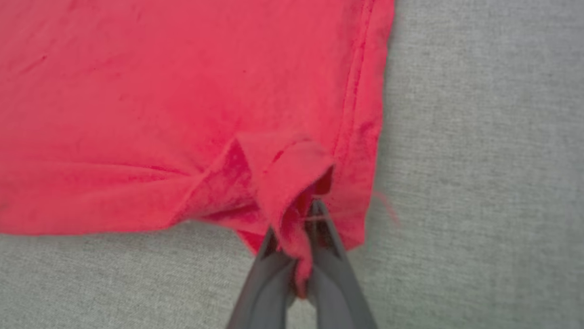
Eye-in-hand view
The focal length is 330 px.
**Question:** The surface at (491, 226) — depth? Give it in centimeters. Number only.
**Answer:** 12.8

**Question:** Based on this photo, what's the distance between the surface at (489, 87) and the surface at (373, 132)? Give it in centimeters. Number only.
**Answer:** 5.9

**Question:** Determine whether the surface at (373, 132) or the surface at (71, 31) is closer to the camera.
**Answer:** surface at (373, 132)

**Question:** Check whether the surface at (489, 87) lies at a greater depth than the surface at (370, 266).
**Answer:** Yes

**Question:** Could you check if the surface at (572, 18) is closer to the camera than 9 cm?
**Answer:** No

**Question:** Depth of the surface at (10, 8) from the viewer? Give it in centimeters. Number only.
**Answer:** 27.2

